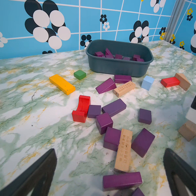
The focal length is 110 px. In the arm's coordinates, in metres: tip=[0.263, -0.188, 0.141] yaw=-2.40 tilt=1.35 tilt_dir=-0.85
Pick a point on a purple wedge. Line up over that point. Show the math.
Purple wedge: pixel (106, 86)
Going straight down, the gripper lands at: (101, 187)
Gap right in the picture ~ 0.005 m
Gap up in the picture ~ 0.236 m
Picture right, in the arm's axes = (cos(yaw), sin(yaw)) = (cos(-2.40), sin(-2.40)) = (-0.737, -0.675)
Picture up, in the arm's axes = (-sin(yaw), cos(yaw)) = (0.675, -0.737)
Move = gap right * picture right + gap up * picture up = 0.005 * (-0.737, -0.675) + 0.236 * (0.675, -0.737) = (0.156, -0.177) m
New position = tip + move = (0.263, -0.188) + (0.156, -0.177) = (0.419, -0.365) m
Distance to move = sqrt(0.156**2 + (-0.177)**2) = 0.236 m
Lined up already (within 0.02 m)? 0.236 >= 0.02, so no
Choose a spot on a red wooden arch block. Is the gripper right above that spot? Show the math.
Red wooden arch block: pixel (81, 108)
Going straight down, the gripper lands at: (101, 187)
Gap right in the picture ~ -0.057 m
Gap up in the picture ~ 0.147 m
Picture right, in the arm's axes = (cos(yaw), sin(yaw)) = (cos(-2.40), sin(-2.40)) = (-0.737, -0.675)
Picture up, in the arm's axes = (-sin(yaw), cos(yaw)) = (0.675, -0.737)
Move = gap right * picture right + gap up * picture up = -0.057 * (-0.737, -0.675) + 0.147 * (0.675, -0.737) = (0.141, -0.070) m
New position = tip + move = (0.263, -0.188) + (0.141, -0.070) = (0.404, -0.258) m
Distance to move = sqrt(0.141**2 + (-0.070)**2) = 0.157 m
Lined up (within 0.02 m)? 0.157 >= 0.02, so no
